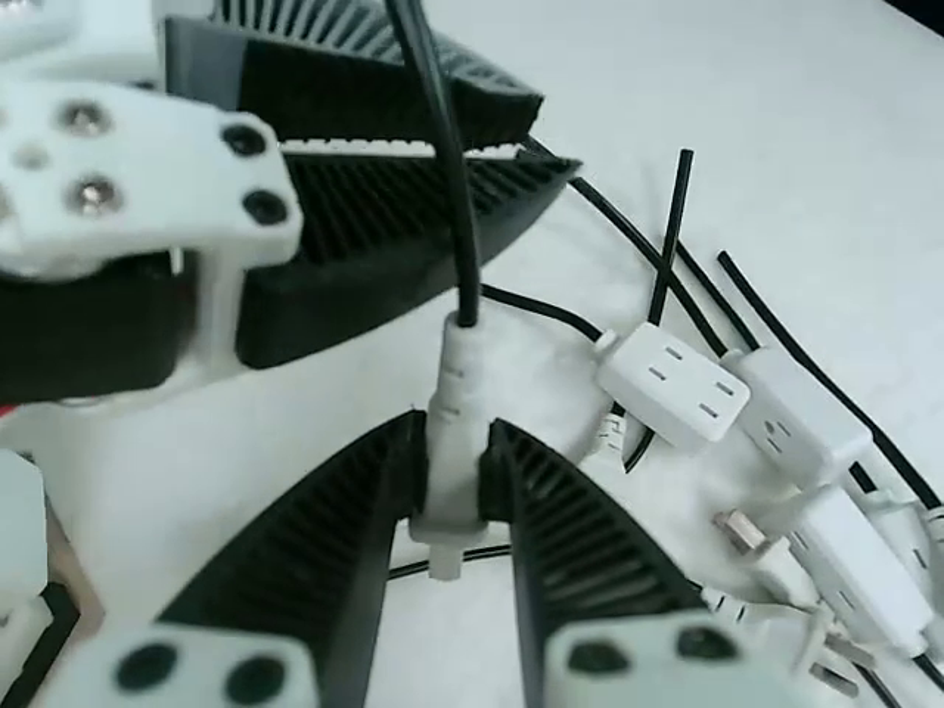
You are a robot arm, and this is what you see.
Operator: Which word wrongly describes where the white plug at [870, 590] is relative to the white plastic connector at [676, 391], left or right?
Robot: left
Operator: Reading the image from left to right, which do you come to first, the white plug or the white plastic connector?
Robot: the white plastic connector
